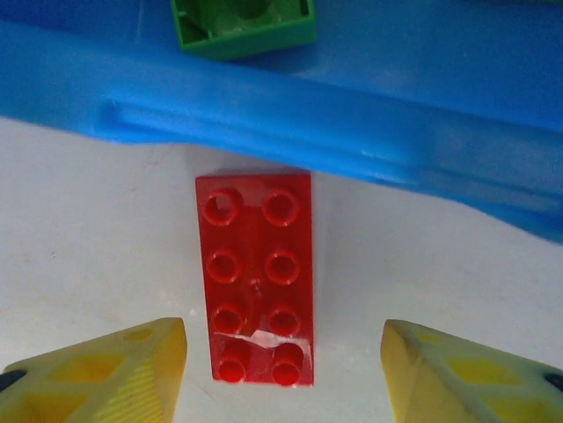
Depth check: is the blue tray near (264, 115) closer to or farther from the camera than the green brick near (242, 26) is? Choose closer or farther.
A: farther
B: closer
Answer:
B
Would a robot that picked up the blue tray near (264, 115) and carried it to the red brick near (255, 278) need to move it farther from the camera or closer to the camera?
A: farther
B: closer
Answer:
A
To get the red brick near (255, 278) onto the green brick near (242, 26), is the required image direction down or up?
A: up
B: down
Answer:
A
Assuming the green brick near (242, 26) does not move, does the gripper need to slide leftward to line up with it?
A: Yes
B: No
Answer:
A
